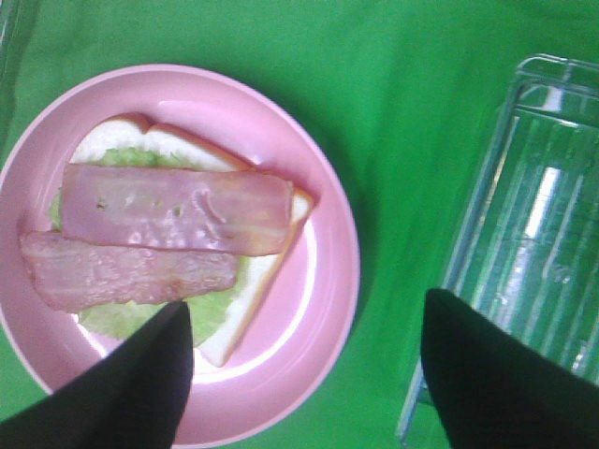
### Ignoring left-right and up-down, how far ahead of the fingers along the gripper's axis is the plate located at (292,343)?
125 millimeters.

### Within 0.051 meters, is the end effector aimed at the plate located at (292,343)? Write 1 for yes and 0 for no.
0

